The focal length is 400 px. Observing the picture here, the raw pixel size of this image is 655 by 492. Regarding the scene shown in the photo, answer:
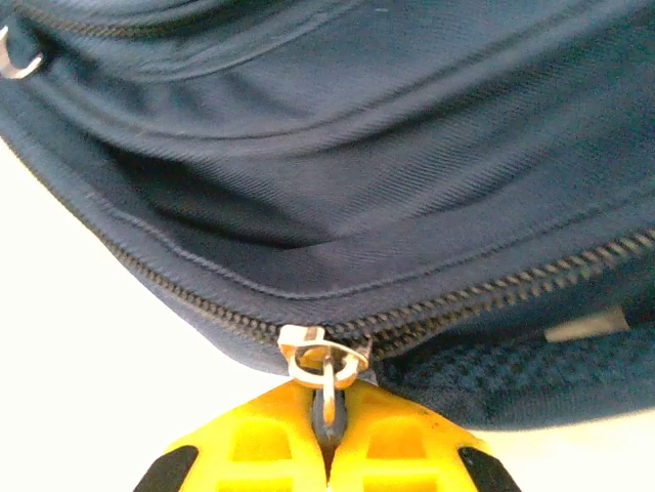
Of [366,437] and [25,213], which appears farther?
[25,213]

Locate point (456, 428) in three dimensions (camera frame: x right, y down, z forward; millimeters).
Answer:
(22, 31, 69)

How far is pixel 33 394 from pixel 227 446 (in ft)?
0.552

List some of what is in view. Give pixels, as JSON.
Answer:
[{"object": "backpack", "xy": [358, 154]}]

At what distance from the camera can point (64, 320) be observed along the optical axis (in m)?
0.184

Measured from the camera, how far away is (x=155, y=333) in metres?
0.174

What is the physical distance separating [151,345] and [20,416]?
0.070 metres

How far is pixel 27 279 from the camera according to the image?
0.628ft

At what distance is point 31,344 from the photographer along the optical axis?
18.4 cm

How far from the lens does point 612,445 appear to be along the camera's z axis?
136 mm

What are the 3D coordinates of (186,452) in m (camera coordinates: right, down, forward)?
(-0.022, 0.031, 0.061)

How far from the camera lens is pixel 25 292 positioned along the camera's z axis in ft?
0.624

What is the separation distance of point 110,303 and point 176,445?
13.9 cm

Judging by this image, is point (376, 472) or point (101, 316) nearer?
point (376, 472)

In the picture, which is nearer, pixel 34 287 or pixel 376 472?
pixel 376 472

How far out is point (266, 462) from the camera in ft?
0.199

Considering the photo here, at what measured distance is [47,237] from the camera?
0.635 ft

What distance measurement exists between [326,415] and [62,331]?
0.166m
